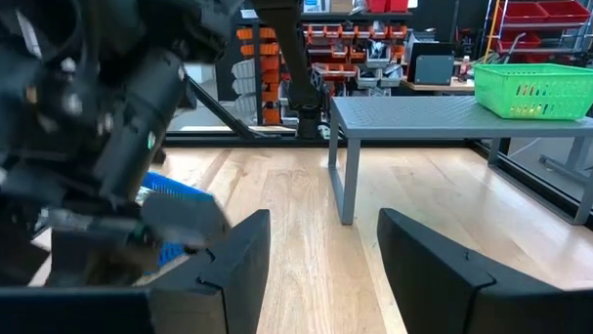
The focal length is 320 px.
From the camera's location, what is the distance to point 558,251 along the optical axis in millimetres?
368

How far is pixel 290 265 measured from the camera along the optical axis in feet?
1.148

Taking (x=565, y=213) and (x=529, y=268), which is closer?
(x=529, y=268)

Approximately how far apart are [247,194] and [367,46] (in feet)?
6.315

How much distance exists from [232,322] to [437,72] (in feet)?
7.530

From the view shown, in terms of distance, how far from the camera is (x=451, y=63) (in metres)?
2.032

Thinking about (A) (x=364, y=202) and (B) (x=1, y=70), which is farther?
(A) (x=364, y=202)

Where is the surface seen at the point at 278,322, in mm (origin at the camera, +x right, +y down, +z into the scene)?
(-16, 138, 278)

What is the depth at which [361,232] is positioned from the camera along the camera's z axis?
408 millimetres

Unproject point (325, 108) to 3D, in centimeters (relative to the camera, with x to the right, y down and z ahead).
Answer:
(6.6, -13.3, 72.3)

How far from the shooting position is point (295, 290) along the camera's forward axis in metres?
0.315

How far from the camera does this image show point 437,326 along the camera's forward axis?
0.070 metres

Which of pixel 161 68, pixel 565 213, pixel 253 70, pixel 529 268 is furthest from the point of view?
pixel 253 70

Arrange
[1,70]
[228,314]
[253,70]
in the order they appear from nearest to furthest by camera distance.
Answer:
1. [228,314]
2. [1,70]
3. [253,70]

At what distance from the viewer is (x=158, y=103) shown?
195mm

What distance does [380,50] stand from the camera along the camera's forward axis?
2126 millimetres

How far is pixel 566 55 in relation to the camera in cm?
338.7

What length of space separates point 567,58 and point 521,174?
12.998 feet

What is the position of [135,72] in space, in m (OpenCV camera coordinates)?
(-0.098, -0.058, 0.190)

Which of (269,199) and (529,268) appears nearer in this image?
(529,268)

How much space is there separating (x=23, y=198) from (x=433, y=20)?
4.277m

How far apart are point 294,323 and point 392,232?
0.731ft

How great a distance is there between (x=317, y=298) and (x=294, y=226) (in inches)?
5.14
